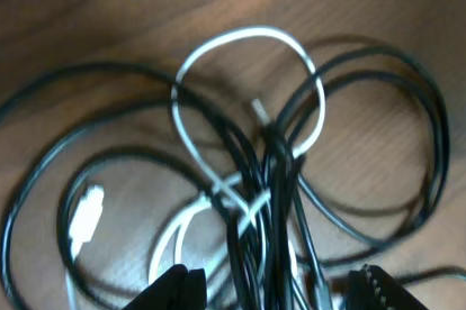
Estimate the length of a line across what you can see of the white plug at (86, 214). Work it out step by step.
True span ~ 3.5 cm
Endpoints: (71, 254), (98, 185)
Span in pixels = sqrt((98 - 71)**2 + (254 - 185)**2) = 74 px
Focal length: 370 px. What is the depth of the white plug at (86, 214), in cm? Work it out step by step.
Depth = focal length * true span / span in pixels = 370 * 3.5 / 74 = 17.5 cm
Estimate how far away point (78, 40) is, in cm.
17.2
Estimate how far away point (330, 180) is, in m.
0.224
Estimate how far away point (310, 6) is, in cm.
21.3
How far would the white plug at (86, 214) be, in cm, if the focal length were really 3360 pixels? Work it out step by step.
Depth = focal length * true span / span in pixels = 3360 * 3.5 / 74 = 158.9 cm
